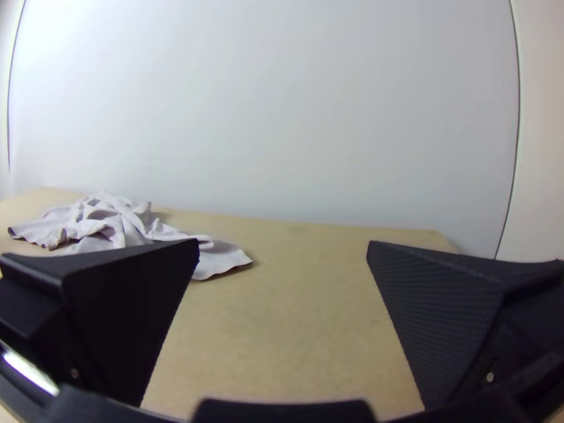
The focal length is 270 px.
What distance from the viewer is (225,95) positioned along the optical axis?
54.8 centimetres

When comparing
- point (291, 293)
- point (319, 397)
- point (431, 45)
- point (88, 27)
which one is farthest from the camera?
point (88, 27)

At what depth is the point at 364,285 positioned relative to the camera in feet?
1.152

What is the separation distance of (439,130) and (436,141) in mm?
27

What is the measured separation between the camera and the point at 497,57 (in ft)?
1.408

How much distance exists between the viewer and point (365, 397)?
181 mm

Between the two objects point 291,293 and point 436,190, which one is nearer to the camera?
point 291,293

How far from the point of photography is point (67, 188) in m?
0.679

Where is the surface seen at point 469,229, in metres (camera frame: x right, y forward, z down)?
(0.485, 0.578, 0.063)

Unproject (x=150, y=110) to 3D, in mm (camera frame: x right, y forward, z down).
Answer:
(-327, 575, -243)

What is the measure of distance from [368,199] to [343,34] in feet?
1.219

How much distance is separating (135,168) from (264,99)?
38.1 cm

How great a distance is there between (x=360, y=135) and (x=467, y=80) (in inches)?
12.30

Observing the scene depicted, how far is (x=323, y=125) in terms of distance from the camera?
1.791 feet

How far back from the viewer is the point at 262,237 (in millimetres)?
492

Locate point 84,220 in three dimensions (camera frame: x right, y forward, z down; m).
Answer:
(-0.387, 0.429, 0.031)

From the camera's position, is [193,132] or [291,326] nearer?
[291,326]

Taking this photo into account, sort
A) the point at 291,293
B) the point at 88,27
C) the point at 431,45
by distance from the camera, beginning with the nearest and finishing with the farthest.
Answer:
the point at 291,293
the point at 431,45
the point at 88,27

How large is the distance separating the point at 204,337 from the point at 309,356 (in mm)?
106

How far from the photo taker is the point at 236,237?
48.8cm

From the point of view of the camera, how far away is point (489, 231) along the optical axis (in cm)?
57.2

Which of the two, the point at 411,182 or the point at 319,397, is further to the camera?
the point at 411,182

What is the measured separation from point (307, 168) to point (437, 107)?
1.097 feet
